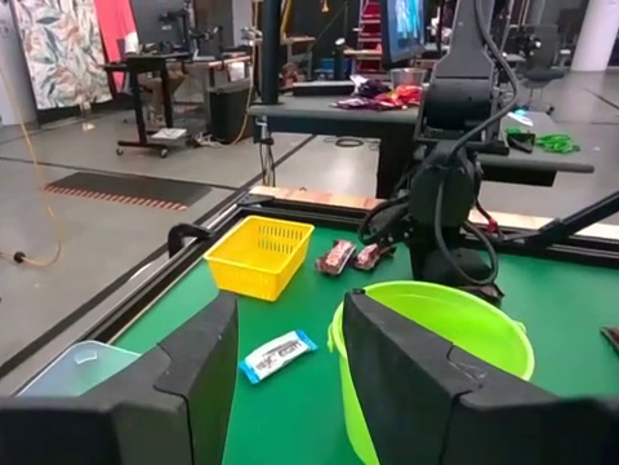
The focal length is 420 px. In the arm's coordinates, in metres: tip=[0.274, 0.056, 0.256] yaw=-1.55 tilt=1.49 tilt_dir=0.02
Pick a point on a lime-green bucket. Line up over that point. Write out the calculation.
Lime-green bucket: pixel (454, 314)
Going straight down, the gripper lands: below the image
Error right in the image: about 0.171 m
Error up in the image: about 0.224 m
Image right, in the arm's axes = (cos(yaw), sin(yaw)) = (cos(-1.55), sin(-1.55)) = (0.021, -1.000)
Image up, in the arm's axes = (-sin(yaw), cos(yaw)) = (1.000, 0.021)
Move = error right * image right + error up * image up = 0.171 * (0.021, -1.000) + 0.224 * (1.000, 0.021) = (0.228, -0.166) m
New position = tip + move = (0.274, 0.056) + (0.228, -0.166) = (0.502, -0.110) m
Distance to move = sqrt(0.228^2 + (-0.166)^2) = 0.282 m
Lined up to begin with (within 0.02 m)? 0.282 >= 0.02, so no
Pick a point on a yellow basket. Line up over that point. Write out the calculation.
Yellow basket: pixel (263, 271)
Going straight down, the gripper lands: below the image
Error right in the image: about 0.000 m
Error up in the image: about 0.377 m
Image right, in the arm's axes = (cos(yaw), sin(yaw)) = (cos(-1.55), sin(-1.55)) = (0.021, -1.000)
Image up, in the arm's axes = (-sin(yaw), cos(yaw)) = (1.000, 0.021)
Move = error right * image right + error up * image up = 0.000 * (0.021, -1.000) + 0.377 * (1.000, 0.021) = (0.377, 0.008) m
New position = tip + move = (0.274, 0.056) + (0.377, 0.008) = (0.651, 0.064) m
Distance to move = sqrt(0.377^2 + 0.008^2) = 0.377 m
Lined up to begin with (within 0.02 m)? 0.377 >= 0.02, so no
